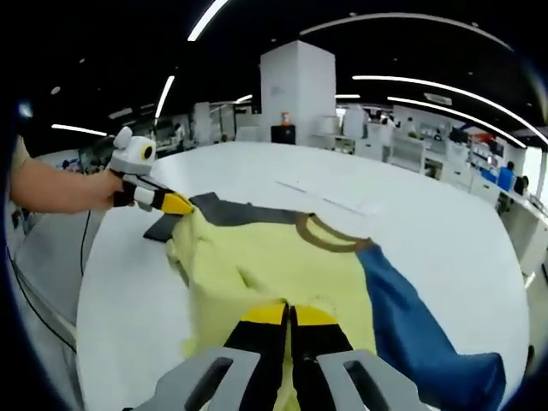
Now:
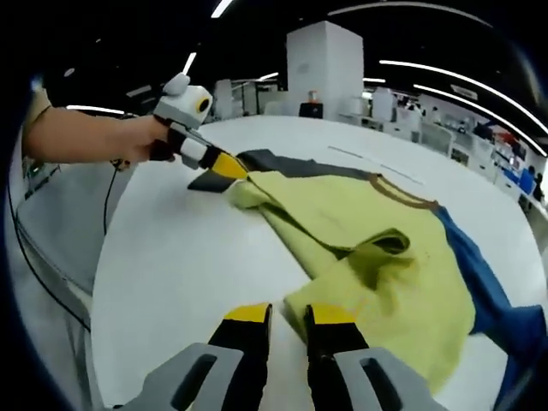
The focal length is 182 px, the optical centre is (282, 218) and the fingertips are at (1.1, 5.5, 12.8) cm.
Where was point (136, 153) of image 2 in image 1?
[101, 204]
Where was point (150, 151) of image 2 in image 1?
[113, 200]
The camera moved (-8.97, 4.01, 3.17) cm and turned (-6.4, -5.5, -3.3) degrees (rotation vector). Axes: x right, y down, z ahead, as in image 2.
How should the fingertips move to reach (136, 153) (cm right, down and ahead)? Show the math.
Same point in image 1: (101, 204)
Lens distortion: too large to triangulate
Estimated depth ≈ 17.5 cm
Right of the camera ≈ -19.7 cm
Down from the camera ≈ -8.8 cm
From the fingertips = (right, down, depth) - fingertips = (-19.7, -8.8, 17.5) - (1.1, 5.5, 12.8) = (-20.8, -14.3, 4.7) cm
If I closed now, would that point be between the fingertips? no
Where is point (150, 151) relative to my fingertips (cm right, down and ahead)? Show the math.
Same point in image 1: (113, 200)
Lens distortion: too large to triangulate
Estimated depth ≈ 19.6 cm
Right of the camera ≈ -18.8 cm
Down from the camera ≈ -9.5 cm
From the fingertips = (right, down, depth) - fingertips = (-18.8, -9.5, 19.6) - (1.1, 5.5, 12.8) = (-19.9, -15.0, 6.8) cm
If I closed now, would that point be between the fingertips? no
